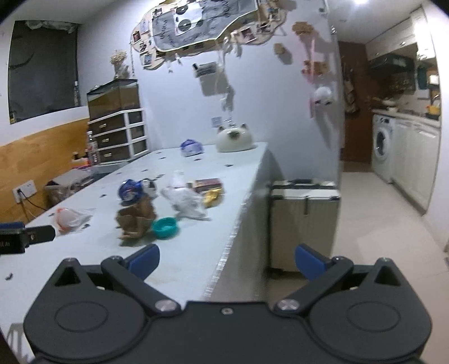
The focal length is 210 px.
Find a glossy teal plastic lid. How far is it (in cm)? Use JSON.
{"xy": [165, 227], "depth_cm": 38.7}
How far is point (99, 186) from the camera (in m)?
0.714
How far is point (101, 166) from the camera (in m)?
1.050
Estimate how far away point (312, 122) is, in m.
0.968
